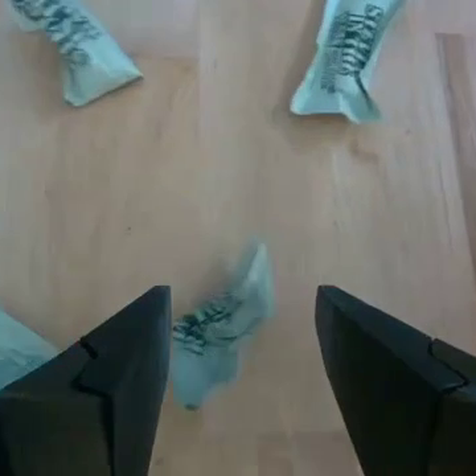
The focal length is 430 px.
[INFO] the packet at pixel (x=331, y=93) depth (from camera): 14 centimetres.
[INFO] L/R of the packet at pixel (x=331, y=93) w.r.t. gripper: Right.
[INFO] wrist frame vert delta from the gripper's centerline to the packet at pixel (x=331, y=93): Up 5 centimetres.
